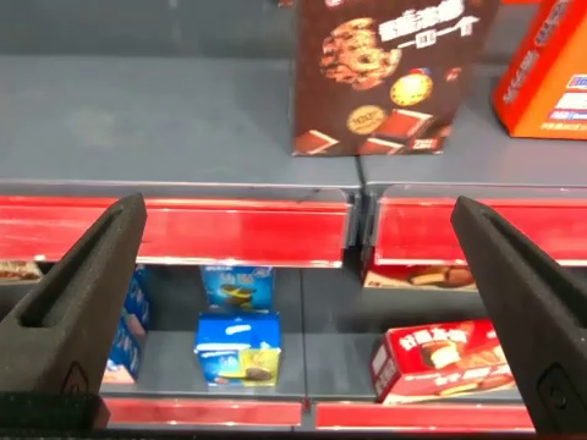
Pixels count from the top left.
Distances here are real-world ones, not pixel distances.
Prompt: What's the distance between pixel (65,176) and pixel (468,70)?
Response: 22.3 cm

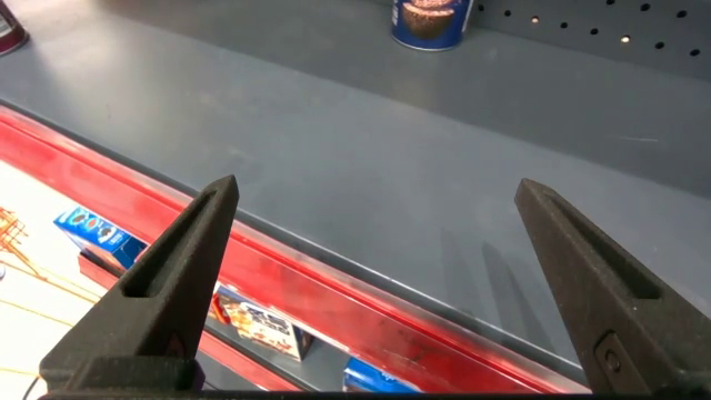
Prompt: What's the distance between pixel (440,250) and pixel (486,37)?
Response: 21.1 cm

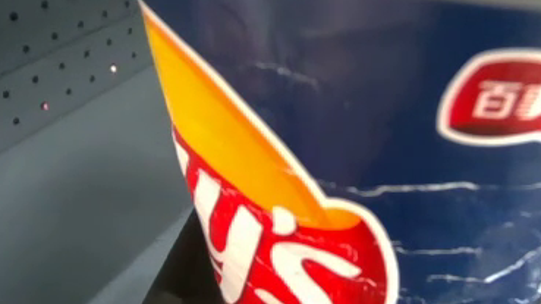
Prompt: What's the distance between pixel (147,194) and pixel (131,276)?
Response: 7.1 cm

